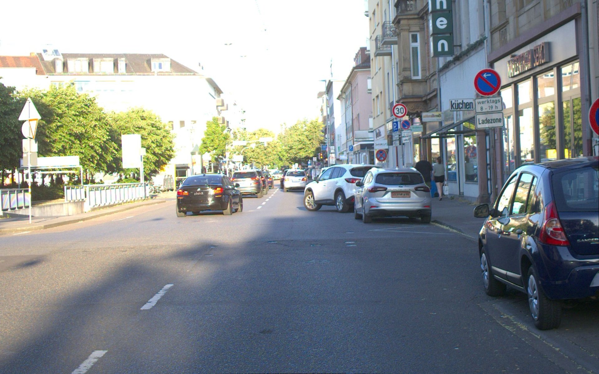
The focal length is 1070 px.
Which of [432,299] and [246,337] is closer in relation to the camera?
[246,337]

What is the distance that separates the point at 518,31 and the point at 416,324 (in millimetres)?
21297

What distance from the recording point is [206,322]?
1050 centimetres

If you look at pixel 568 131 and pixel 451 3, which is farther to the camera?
pixel 451 3

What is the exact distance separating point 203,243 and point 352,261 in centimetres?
560

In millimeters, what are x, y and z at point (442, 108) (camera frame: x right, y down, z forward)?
(6389, -3286, 47197)

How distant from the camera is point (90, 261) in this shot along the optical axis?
18597mm

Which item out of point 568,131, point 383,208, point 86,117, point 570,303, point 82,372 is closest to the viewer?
point 82,372

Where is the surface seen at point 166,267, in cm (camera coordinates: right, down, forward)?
(-203, 129, 1650)

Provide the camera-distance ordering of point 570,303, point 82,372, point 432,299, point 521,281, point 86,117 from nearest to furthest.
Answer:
point 82,372 → point 570,303 → point 521,281 → point 432,299 → point 86,117

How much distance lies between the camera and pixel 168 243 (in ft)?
72.4

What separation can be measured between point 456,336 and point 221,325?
2.26 meters

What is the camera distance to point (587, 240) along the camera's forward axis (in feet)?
30.1

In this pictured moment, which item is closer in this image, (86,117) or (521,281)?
(521,281)

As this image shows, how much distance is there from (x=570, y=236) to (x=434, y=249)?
32.7 ft

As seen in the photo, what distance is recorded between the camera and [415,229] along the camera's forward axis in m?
25.3

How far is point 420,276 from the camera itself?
47.2ft

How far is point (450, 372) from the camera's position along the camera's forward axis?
26.4 feet

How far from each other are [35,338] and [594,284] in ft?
16.5

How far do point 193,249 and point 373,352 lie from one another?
11.5 metres

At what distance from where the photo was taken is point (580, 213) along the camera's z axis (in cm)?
936

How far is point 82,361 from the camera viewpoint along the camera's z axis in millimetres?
8555

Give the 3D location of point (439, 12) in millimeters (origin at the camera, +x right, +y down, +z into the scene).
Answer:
(6238, -7493, 47143)
